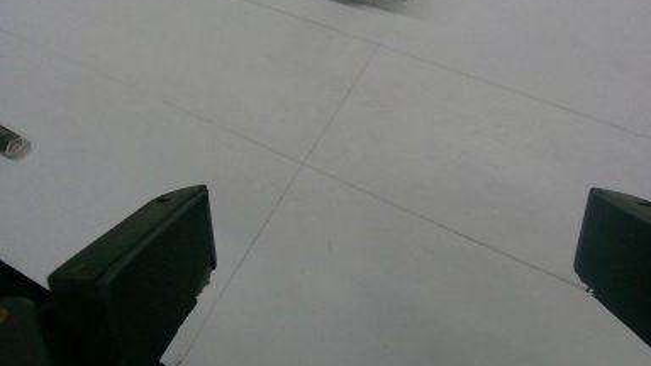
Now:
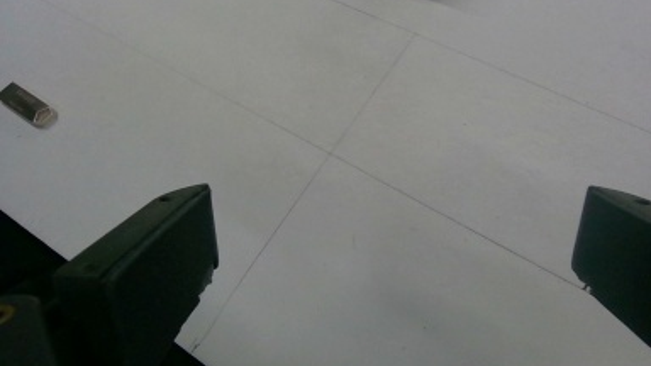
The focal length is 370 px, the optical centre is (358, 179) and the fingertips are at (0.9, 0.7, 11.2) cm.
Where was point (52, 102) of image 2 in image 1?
[25, 133]
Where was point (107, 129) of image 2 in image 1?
[81, 155]
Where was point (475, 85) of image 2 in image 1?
[441, 90]
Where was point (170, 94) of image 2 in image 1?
[143, 117]
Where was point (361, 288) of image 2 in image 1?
[342, 292]
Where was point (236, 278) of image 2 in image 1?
[217, 291]
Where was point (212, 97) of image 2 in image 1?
[185, 117]
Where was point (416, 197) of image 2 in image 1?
[390, 200]
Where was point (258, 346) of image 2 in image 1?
[242, 356]
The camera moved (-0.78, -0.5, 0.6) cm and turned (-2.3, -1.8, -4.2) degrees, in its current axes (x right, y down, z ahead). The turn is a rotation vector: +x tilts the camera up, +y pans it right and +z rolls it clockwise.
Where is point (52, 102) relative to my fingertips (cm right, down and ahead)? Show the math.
Same point in image 1: (25, 133)
Lens distortion: small
Without the rotation = (25, 133) rotated by (2.3, 1.8, 4.2) degrees = (48, 96)
Disparity in y = 96 - 102 = -6 px, too small to triangulate
Estimated depth ≈ 20.8 cm
Right of the camera ≈ -17.4 cm
Down from the camera ≈ -4.4 cm
Offset = (right, down, depth) - fingertips = (-17.4, -4.4, 20.8) - (0.9, 0.7, 11.2) = (-18.3, -5.1, 9.6) cm
Between the fingers? no
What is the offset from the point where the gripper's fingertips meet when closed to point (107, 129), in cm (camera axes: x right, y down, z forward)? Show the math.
Same point in image 1: (81, 155)
Lens distortion: small
Without the rotation = (81, 155) rotated by (2.3, 1.8, 4.2) degrees = (101, 121)
Disparity in y = 121 - 129 = -8 px, too small to triangulate
Estimated depth ≈ 20.0 cm
Right of the camera = (x - centre x) * depth / focal length = (107 - 358) * 20.0 / 370 = -13.6 cm
Down from the camera = (y - centre y) * depth / focal length = (129 - 179) * 20.0 / 370 = -2.7 cm
Offset = (right, down, depth) - fingertips = (-13.6, -2.7, 20.0) - (0.9, 0.7, 11.2) = (-14.5, -3.4, 8.8) cm
Between the fingers? no
